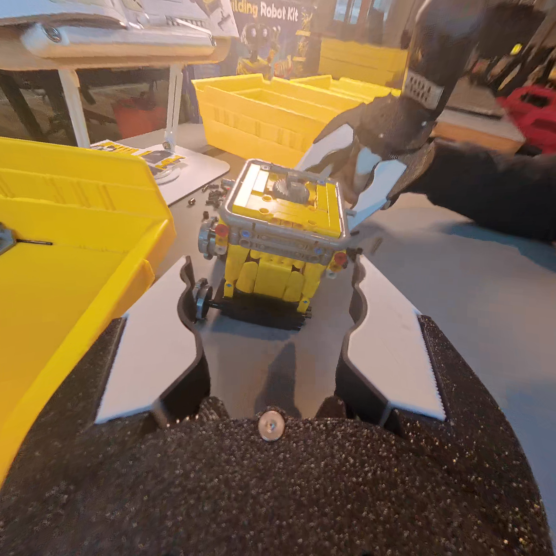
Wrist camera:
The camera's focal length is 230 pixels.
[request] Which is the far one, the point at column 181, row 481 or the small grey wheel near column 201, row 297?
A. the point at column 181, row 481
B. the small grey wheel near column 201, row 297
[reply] B
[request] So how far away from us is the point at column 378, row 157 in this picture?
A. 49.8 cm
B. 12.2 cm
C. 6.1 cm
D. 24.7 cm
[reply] D
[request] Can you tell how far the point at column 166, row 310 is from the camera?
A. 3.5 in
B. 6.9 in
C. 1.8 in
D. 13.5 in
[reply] A
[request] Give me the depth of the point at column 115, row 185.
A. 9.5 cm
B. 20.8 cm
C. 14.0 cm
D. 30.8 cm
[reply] B
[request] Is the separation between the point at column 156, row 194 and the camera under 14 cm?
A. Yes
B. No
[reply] B
